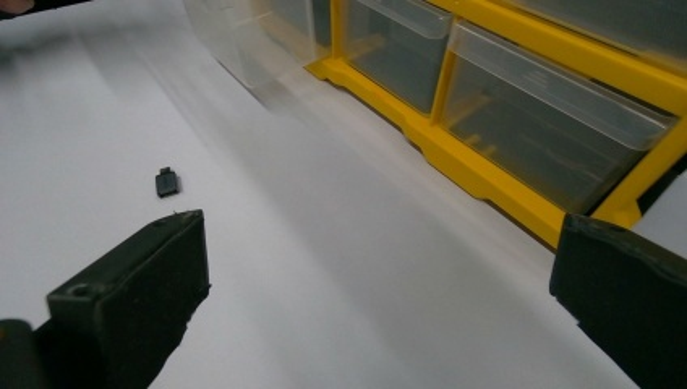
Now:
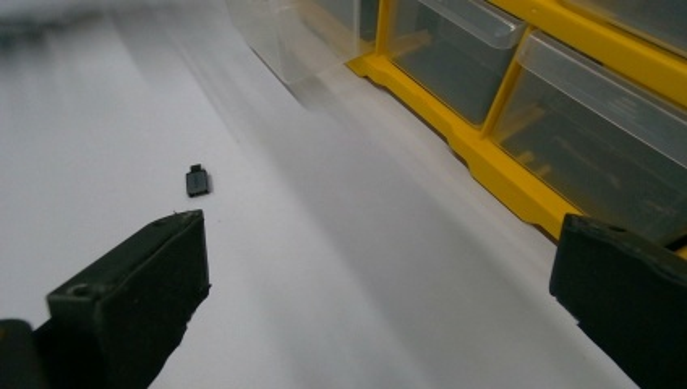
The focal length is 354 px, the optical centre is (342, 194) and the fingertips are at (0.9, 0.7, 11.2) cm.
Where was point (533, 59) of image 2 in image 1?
[462, 45]
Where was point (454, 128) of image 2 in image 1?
[406, 118]
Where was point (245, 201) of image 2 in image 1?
[214, 199]
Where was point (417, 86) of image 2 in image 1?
[371, 83]
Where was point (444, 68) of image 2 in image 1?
[394, 65]
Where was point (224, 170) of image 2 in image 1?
[193, 172]
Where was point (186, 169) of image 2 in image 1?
[155, 172]
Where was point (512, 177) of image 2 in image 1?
[462, 158]
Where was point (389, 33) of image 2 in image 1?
[343, 36]
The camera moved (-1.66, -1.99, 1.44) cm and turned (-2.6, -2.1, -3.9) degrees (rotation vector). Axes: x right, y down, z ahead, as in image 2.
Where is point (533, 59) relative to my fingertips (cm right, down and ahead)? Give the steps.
Match in image 1: (462, 45)
Lens distortion: small
Without the rotation = (462, 45) rotated by (2.6, 2.1, 3.9) degrees = (490, 33)
Disparity in x = 490 − 533 = -43 px
Pixels from centre = 490 − 342 = 148 px
Depth = (focal length × move right − pixels from centre × move ahead) / disparity = (354 × (-1.66) − 148 × 1.44) / (-43) = (-587.64 − 213.12) / (-43) = -800.76 / (-43) = 18.6 cm
Right of the camera = (x − centre x) × depth / focal length = (533 − 342) × 18.6 / 354 = 10.0 cm
Down from the camera = (y − centre y) × depth / focal length = (59 − 194) × 18.6 / 354 = -7.1 cm
Offset = (right, down, depth) − fingertips = (10.0, -7.1, 18.6) − (0.9, 0.7, 11.2) = (9.1, -7.8, 7.4) cm
Between the fingers? no
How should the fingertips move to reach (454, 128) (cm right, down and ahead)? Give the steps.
Match in image 1: (406, 118)
Lens distortion: small
Without the rotation = (406, 118) rotated by (2.6, 2.1, 3.9) degrees = (426, 105)
Disparity in x = 426 − 454 = -28 px
Pixels from centre = 426 − 342 = 84 px
Depth = (focal length × move right − pixels from centre × move ahead) / disparity = (354 × (-1.66) − 84 × 1.44) / (-28) = (-587.64 − 120.96) / (-28) = -708.6 / (-28) = 25.3 cm
Right of the camera = (x − centre x) × depth / focal length = (454 − 342) × 25.3 / 354 = 8.0 cm
Down from the camera = (y − centre y) × depth / focal length = (128 − 194) × 25.3 / 354 = -4.7 cm
Offset = (right, down, depth) − fingertips = (8.0, -4.7, 25.3) − (0.9, 0.7, 11.2) = (7.1, -5.4, 14.1) cm
Between the fingers? no
